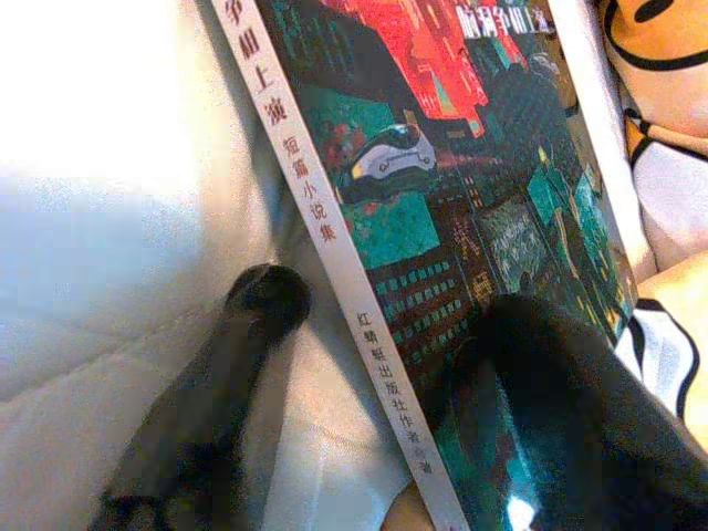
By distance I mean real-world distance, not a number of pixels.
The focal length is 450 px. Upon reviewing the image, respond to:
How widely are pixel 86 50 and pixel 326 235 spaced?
0.159 ft

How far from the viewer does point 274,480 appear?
0.267 feet

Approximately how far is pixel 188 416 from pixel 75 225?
3.5 cm

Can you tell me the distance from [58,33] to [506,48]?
0.405ft

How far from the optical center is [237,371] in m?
0.071

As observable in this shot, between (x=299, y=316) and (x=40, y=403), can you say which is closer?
(x=40, y=403)

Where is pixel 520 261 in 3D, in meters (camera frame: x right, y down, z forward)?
(0.044, -0.001, 0.120)

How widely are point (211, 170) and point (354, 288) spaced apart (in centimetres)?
3.4

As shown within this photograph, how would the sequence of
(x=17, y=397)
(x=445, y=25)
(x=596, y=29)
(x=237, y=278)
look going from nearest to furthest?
1. (x=17, y=397)
2. (x=237, y=278)
3. (x=445, y=25)
4. (x=596, y=29)

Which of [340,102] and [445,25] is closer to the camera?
[340,102]

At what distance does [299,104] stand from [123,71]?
1.19 inches

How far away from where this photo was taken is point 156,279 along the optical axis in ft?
0.251

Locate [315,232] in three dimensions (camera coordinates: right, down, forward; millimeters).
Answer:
(-7, -6, 81)

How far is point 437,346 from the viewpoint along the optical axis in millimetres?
87

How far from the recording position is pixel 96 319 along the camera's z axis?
0.230 feet

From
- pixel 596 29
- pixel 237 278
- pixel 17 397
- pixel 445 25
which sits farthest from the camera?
pixel 596 29

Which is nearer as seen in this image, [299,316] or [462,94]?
[299,316]

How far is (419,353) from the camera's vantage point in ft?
0.274

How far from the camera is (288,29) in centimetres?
7.5

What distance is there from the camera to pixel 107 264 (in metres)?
0.072

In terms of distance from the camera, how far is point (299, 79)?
75 millimetres

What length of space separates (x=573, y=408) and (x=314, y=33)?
75mm

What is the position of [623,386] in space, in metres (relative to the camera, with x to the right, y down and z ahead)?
(0.038, 0.017, 0.063)
